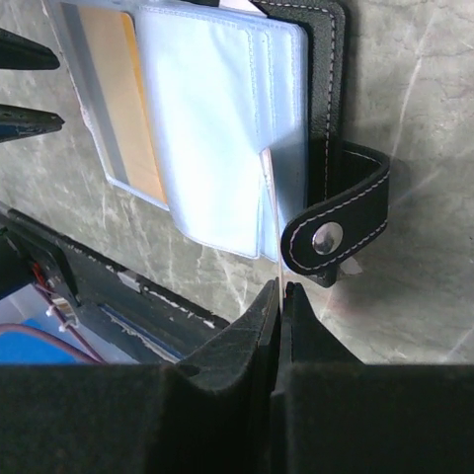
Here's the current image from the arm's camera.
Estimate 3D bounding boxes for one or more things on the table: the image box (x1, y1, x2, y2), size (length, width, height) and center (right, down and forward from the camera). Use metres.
- black leather strap: [281, 143, 390, 275]; [0.028, 0.017, 0.040]; [0.032, -0.007, 0.123] m

